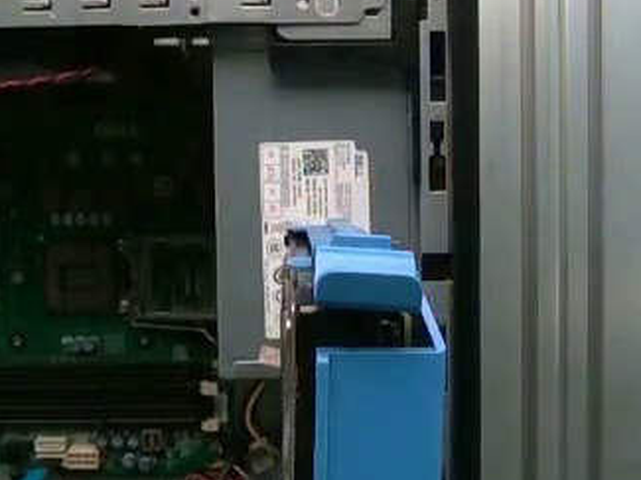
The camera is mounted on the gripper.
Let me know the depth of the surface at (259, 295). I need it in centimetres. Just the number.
31.0
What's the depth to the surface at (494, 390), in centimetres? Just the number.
47.8
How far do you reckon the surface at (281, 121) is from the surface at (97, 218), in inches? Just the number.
7.1
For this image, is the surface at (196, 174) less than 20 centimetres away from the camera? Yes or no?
no
